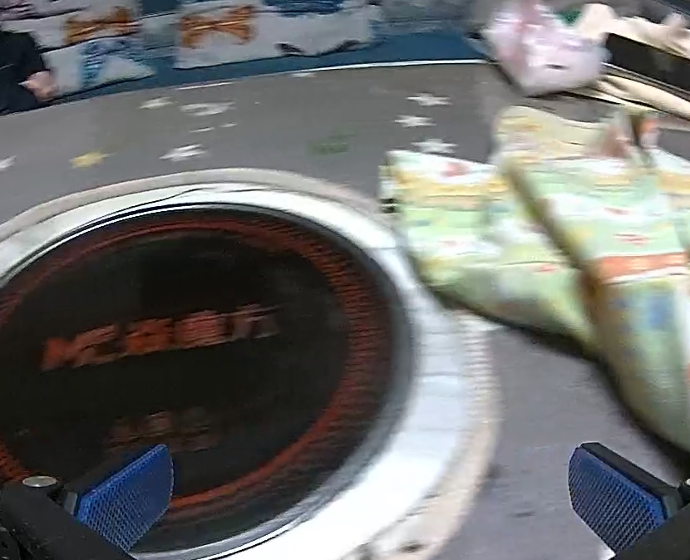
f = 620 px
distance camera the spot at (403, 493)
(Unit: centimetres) 20.5 centimetres
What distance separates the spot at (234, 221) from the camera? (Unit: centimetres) 35.8 centimetres
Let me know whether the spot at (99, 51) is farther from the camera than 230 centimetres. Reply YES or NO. NO
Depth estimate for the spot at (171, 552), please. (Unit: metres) 0.191 metres
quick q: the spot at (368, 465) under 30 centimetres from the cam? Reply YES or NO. YES
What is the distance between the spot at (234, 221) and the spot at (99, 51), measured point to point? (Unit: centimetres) 144.2 centimetres
